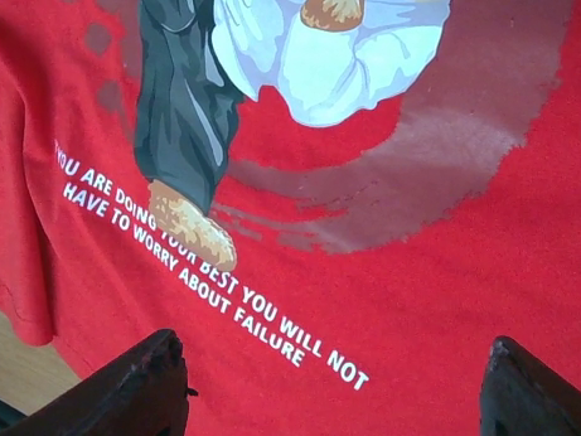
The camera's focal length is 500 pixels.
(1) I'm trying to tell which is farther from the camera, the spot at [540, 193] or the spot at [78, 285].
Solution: the spot at [78, 285]
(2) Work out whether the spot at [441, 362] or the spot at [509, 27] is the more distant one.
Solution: the spot at [441, 362]
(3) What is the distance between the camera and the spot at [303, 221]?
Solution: 217 mm
